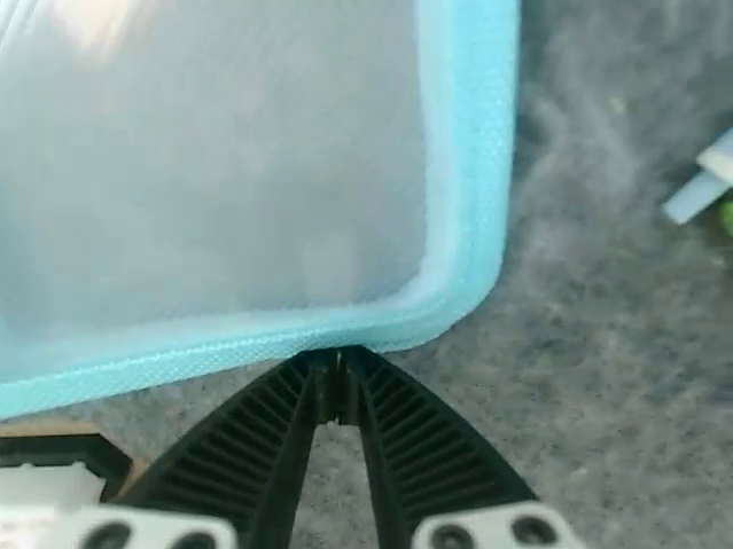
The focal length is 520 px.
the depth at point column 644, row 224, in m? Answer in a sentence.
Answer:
Point column 644, row 224 has a depth from the camera of 0.103 m.
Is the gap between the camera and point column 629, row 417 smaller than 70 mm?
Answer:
no
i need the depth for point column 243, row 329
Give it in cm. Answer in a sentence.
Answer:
In camera coordinates, point column 243, row 329 has a depth of 11.9 cm.
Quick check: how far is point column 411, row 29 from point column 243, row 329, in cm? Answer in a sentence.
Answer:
The Euclidean distance from point column 411, row 29 to point column 243, row 329 measures 7.2 cm.
